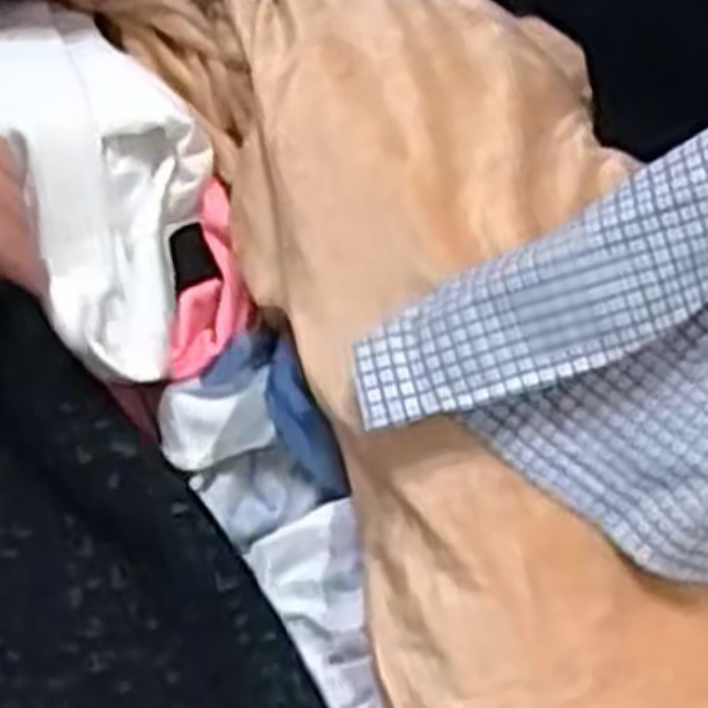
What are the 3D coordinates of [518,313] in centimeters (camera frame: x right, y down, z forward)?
(6.0, -1.6, 51.8)

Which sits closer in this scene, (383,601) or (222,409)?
(383,601)

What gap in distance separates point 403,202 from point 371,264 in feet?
0.094

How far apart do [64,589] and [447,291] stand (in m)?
0.217

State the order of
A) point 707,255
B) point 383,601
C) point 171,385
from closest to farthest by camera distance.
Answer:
point 707,255 < point 383,601 < point 171,385

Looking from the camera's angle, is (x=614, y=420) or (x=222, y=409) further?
(x=222, y=409)

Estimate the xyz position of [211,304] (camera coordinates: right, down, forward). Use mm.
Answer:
(-67, -23, 626)

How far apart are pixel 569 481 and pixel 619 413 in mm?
33

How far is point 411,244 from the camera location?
0.555 m

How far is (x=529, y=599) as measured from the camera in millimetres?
527

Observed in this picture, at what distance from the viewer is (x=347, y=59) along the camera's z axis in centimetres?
58.9

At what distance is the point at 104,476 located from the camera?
0.603 m

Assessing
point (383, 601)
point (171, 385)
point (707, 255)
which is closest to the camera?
point (707, 255)

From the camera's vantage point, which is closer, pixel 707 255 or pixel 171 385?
pixel 707 255

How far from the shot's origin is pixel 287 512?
61.4cm

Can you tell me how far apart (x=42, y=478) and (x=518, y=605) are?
0.220 m

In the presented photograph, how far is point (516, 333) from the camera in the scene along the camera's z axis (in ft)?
1.708

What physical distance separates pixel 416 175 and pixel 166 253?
14.2 cm

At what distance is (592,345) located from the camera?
52.0 cm

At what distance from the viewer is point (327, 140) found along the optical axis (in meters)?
0.579

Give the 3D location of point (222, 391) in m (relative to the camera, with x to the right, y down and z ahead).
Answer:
(-0.062, 0.017, 0.627)

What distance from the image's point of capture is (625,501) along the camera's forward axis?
53.8cm

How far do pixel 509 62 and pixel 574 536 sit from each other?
0.211 metres
